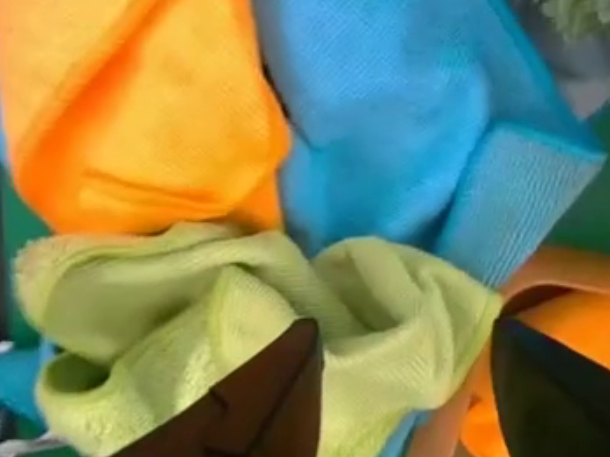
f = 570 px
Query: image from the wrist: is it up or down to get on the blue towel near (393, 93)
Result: up
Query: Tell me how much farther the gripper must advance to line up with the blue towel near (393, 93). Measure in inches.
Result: 4.4
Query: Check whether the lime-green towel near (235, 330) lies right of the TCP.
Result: nope
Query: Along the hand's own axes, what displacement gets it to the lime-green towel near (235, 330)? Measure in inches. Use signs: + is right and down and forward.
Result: [-2.2, 1.8, 3.6]
